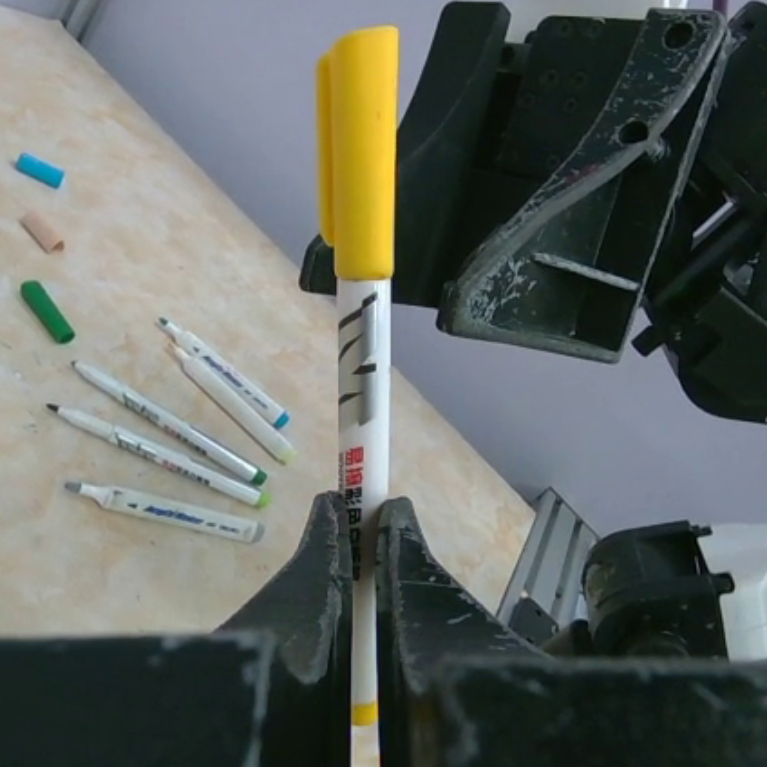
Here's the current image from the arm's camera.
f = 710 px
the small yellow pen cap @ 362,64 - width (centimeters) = 1.3
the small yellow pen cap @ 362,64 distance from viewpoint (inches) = 4.5
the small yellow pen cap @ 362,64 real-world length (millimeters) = 40
